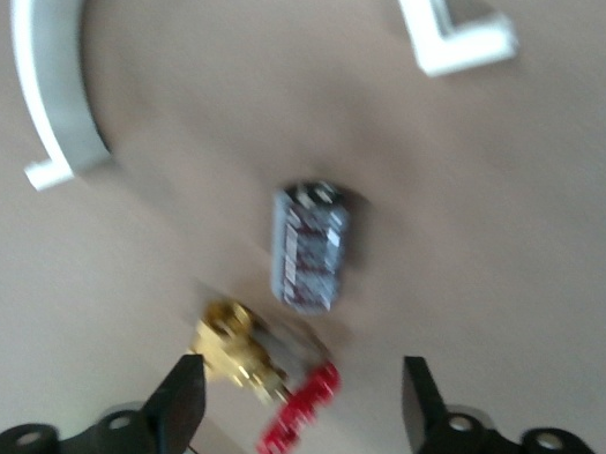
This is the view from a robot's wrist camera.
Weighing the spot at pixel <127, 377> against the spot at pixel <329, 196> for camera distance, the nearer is the spot at pixel <329, 196>.
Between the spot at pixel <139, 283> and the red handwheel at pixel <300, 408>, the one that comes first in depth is the red handwheel at pixel <300, 408>.
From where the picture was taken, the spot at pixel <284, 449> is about 20 centimeters away.
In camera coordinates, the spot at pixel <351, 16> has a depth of 15 centimeters.
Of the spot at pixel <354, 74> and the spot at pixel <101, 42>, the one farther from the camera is the spot at pixel <101, 42>.
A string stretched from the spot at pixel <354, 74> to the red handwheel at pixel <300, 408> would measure 14 centimeters.
